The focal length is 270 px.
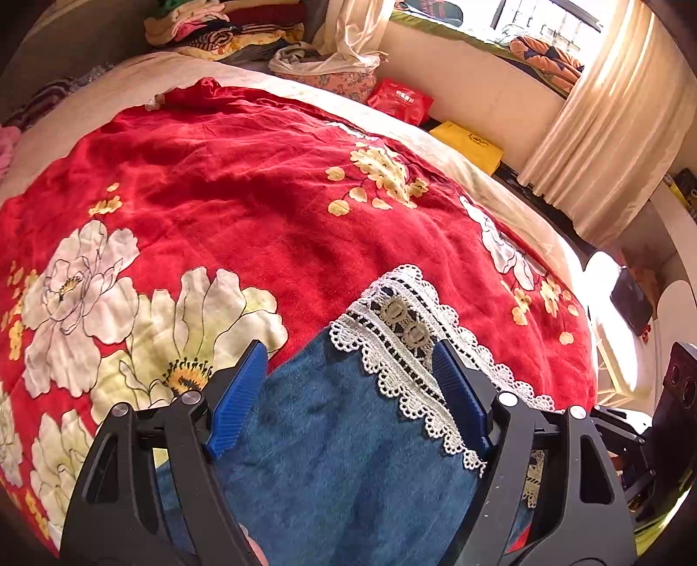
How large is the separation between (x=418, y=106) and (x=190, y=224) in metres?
1.42

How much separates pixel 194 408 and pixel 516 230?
34.2 cm

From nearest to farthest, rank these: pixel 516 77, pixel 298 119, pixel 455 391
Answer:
1. pixel 455 391
2. pixel 298 119
3. pixel 516 77

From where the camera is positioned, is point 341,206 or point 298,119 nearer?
point 341,206

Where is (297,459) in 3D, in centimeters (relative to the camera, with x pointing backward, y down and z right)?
(-10.6, 8.7, -2.4)

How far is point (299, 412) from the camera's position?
0.382 ft

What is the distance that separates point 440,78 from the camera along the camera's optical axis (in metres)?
1.11

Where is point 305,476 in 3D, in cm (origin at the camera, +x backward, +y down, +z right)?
(-10.3, 9.7, -2.0)

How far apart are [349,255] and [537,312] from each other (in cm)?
18.7

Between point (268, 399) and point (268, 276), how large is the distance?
0.09 m

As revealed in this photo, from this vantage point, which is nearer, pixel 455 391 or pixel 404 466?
pixel 455 391

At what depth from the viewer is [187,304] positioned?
16.0 centimetres

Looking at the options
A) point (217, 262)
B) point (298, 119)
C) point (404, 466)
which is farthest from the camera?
point (298, 119)

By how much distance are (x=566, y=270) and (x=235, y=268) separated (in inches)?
14.51

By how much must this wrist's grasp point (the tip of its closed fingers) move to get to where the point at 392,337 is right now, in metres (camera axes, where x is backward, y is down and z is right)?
(-0.012, -0.002, 0.025)

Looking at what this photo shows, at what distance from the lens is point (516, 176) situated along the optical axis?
1.15 metres

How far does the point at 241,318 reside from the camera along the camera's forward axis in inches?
6.38

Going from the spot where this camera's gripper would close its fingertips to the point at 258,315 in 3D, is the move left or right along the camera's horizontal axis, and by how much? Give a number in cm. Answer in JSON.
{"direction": "left", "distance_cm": 5.7}

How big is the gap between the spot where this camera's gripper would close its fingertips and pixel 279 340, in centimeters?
4.8

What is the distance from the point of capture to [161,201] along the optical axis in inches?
8.00

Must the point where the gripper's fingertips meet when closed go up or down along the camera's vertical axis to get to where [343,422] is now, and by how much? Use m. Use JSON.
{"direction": "down", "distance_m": 0.038}

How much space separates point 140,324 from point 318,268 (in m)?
0.14

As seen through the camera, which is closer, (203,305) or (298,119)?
(203,305)

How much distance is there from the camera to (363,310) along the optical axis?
0.463 ft

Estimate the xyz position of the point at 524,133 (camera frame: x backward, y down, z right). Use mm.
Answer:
(-1011, -743, 908)

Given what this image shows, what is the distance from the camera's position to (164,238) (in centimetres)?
18.3

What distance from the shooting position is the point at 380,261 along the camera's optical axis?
0.19 m
